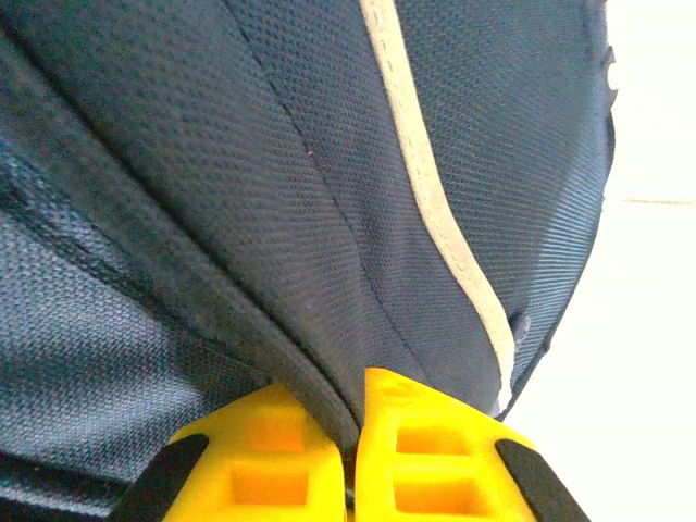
depth of the spot at (458, 449) (meters) = 0.06
nearest pick (the spot at (650, 159), the spot at (460, 458)) = spot at (460, 458)
measured distance the spot at (650, 159) to the spot at (399, 398) (meters) = 0.68
the spot at (399, 398) distance to camera (meters) = 0.08
the spot at (533, 499) distance from lens (meters) = 0.05
Distance (the spot at (460, 458), the spot at (533, 499)) (meters) = 0.01
the spot at (457, 450) range from camera (meters) = 0.07
